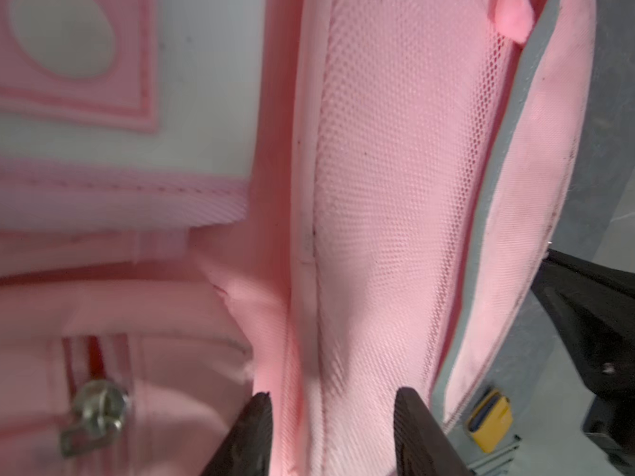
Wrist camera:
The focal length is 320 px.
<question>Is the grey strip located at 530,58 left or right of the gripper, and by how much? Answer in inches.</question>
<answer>3.1 inches to the right, more or less.</answer>
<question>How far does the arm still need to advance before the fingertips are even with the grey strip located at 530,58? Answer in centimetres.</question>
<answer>Roughly 7.6 centimetres ahead of the tips.</answer>
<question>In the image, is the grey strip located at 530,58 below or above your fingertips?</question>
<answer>In the image, the grey strip located at 530,58 is above the fingertips.</answer>
